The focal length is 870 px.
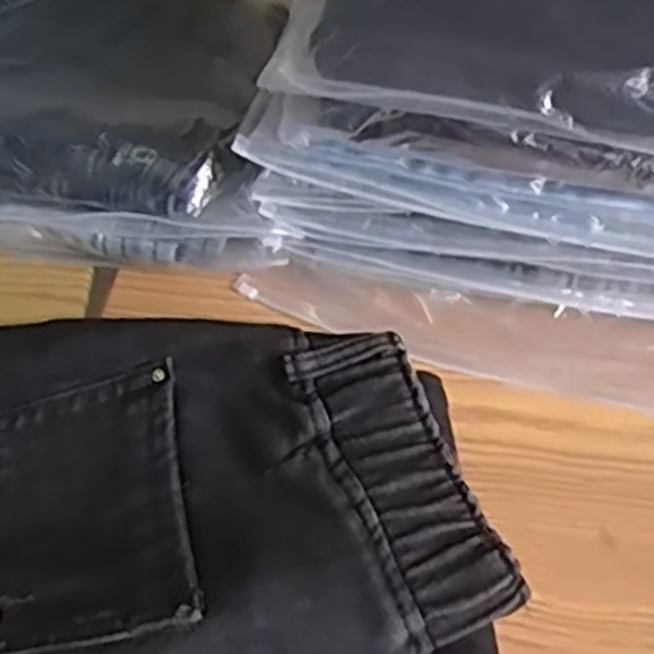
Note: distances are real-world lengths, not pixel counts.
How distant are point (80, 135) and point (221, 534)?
275 millimetres

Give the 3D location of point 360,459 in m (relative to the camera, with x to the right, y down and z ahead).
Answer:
(0.016, 0.062, 0.417)

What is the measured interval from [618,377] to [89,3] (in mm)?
452

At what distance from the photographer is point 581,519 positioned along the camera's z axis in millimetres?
490

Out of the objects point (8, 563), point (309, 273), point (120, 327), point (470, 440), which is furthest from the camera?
point (309, 273)

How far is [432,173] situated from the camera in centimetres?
48.7

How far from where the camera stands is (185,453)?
16.93 inches

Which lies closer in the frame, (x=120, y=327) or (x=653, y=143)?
(x=653, y=143)

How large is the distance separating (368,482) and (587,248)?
200 mm

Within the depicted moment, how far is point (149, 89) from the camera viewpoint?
1.960 ft

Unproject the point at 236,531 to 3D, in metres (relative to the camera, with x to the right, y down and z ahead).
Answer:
(-0.040, 0.090, 0.398)

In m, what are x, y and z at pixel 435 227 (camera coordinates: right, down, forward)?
(0.066, -0.061, 0.525)

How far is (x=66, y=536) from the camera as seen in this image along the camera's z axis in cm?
40.8

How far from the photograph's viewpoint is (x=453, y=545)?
0.391 metres

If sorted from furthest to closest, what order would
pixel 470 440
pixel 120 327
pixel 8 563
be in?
pixel 470 440 > pixel 120 327 > pixel 8 563

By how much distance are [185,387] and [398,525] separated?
13.5cm

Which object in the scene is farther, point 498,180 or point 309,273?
point 309,273

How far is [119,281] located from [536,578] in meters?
0.313

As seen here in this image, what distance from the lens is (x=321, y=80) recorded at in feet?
1.414

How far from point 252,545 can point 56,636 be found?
8.7 cm

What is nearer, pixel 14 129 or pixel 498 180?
pixel 498 180

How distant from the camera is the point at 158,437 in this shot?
44.4cm

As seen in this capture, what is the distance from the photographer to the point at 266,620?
370 mm
